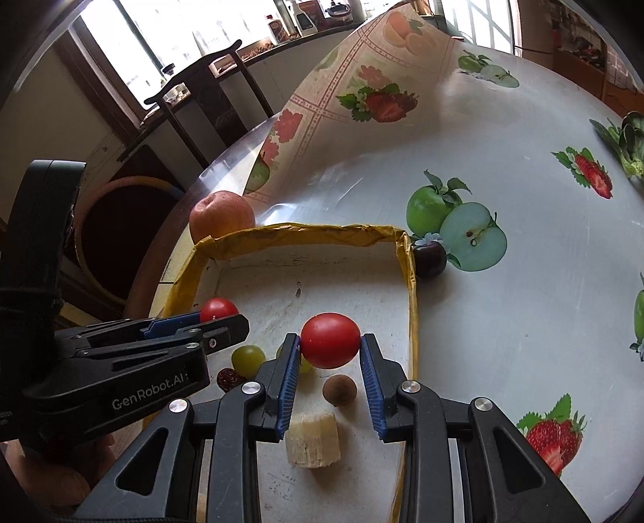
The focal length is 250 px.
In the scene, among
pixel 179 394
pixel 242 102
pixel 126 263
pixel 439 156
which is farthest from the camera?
pixel 126 263

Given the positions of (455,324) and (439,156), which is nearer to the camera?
(455,324)

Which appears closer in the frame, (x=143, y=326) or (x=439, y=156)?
(x=143, y=326)

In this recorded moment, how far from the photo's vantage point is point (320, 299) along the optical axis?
0.631ft

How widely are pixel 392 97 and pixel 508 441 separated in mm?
326

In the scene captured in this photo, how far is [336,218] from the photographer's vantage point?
0.225 meters

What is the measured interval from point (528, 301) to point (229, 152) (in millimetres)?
583

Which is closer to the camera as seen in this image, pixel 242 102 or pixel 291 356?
pixel 291 356

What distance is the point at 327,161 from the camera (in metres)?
0.250

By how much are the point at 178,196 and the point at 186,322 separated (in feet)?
3.717

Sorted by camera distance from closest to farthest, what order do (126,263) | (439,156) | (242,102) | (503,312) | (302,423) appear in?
(302,423)
(503,312)
(439,156)
(242,102)
(126,263)

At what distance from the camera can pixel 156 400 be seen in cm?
6.4

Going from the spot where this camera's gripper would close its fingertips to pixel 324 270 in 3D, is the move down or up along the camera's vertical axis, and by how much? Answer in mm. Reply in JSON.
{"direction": "up", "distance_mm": 43}

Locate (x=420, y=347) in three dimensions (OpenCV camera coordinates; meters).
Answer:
(0.063, 0.048, 0.156)

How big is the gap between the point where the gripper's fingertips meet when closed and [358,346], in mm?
17

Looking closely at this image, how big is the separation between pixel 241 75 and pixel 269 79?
0.136 m

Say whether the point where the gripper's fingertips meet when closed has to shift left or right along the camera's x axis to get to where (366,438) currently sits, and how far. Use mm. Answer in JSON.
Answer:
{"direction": "right", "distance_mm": 24}

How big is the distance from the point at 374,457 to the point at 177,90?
1.275 meters

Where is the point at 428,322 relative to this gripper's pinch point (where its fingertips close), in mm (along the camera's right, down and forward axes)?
(70, -5, 33)

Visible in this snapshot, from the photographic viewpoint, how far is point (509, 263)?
6.03 inches

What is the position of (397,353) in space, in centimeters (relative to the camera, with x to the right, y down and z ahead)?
(4.6, 5.0, 15.6)

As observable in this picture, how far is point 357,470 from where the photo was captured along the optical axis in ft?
0.409

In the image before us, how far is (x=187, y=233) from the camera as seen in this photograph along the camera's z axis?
0.370 meters

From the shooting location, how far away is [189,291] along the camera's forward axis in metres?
0.196

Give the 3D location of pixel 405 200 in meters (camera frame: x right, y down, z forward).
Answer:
(0.068, -0.068, 0.203)

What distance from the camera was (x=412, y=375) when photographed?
11.4cm

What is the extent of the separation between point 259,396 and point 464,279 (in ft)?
0.520
